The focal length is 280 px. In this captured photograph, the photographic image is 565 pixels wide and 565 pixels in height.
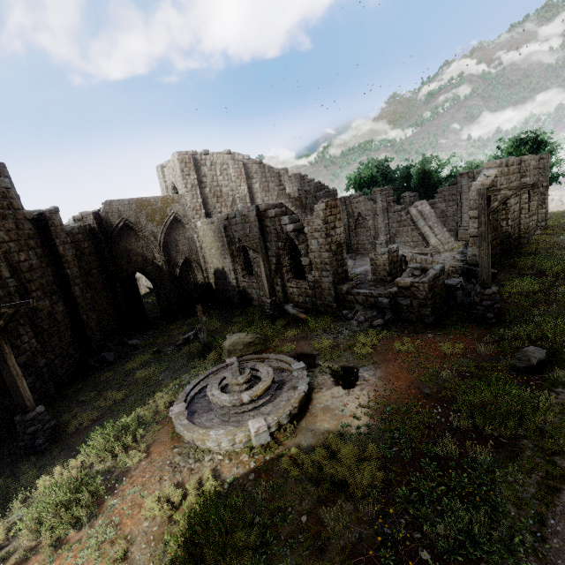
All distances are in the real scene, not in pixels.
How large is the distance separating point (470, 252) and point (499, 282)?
214 cm

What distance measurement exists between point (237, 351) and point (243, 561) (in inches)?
313

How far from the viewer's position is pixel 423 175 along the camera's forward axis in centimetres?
3173

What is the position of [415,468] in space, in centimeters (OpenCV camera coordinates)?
(262, 366, 557)

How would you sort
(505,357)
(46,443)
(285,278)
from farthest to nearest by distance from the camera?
(285,278) → (46,443) → (505,357)

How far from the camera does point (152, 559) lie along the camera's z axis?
16.2ft

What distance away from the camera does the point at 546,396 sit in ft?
21.4

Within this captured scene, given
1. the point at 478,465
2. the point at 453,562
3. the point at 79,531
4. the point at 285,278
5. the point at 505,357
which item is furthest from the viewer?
the point at 285,278

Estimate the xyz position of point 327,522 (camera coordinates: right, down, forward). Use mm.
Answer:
(788, 4156, 4898)

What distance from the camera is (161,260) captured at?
23.1 m

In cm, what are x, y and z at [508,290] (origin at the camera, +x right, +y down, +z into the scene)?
(1003, 37, 1251)

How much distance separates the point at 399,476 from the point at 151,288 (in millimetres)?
45140

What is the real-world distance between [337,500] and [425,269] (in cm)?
916

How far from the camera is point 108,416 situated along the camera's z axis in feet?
32.6

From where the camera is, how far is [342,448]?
606cm

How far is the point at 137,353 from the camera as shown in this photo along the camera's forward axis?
16375mm

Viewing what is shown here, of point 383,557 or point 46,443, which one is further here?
point 46,443

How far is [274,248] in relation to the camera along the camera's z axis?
17.5m

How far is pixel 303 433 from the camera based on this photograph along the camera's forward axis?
6988mm

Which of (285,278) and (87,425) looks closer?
(87,425)

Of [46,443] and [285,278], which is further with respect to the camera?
[285,278]

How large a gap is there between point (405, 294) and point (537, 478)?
7097mm

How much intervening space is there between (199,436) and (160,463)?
1287mm
